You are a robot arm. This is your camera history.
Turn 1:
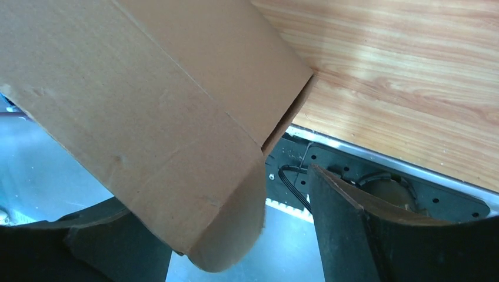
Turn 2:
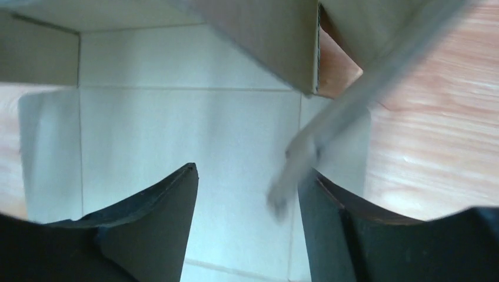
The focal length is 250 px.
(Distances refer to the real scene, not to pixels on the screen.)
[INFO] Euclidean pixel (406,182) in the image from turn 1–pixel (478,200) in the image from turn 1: 7.4cm
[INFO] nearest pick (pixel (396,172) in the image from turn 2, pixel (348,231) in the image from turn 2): Pixel (348,231) in the image from turn 2
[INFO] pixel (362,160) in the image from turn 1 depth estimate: 29.1cm
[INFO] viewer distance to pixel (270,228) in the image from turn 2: 24.1cm
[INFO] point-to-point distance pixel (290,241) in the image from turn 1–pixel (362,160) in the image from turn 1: 17.5cm
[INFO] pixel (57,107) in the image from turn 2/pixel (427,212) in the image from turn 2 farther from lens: Pixel (57,107) in the image from turn 2
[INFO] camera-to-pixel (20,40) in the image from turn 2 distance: 23.5cm
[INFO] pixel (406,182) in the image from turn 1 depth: 27.5cm
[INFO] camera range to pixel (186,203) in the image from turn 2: 12.4cm
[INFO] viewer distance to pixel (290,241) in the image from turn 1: 38.3cm
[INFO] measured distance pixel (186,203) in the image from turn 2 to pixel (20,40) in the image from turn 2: 24.7cm
